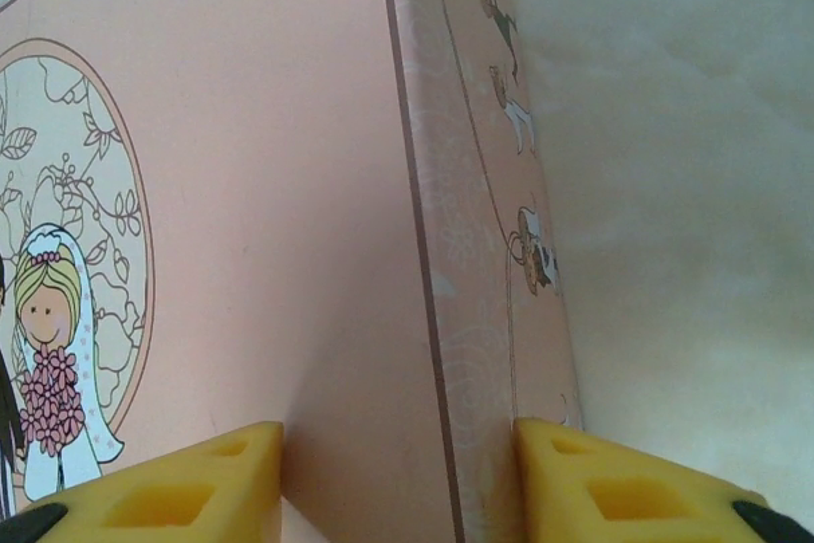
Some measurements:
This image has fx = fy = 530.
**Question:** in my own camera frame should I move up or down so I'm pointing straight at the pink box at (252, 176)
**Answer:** up

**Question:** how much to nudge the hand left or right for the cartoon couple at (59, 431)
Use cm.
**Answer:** left: 8.0 cm

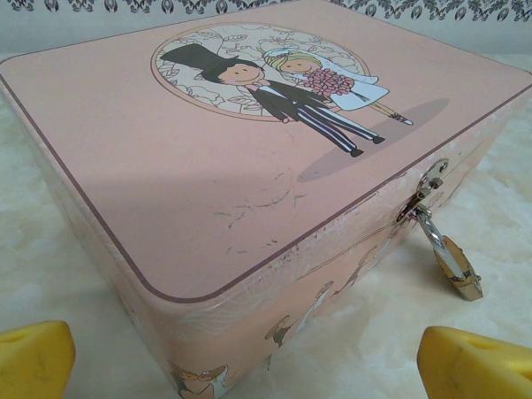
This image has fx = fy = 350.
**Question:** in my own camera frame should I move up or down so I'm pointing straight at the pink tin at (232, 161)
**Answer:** up

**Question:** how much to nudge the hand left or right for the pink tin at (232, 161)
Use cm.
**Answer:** left: 0.5 cm

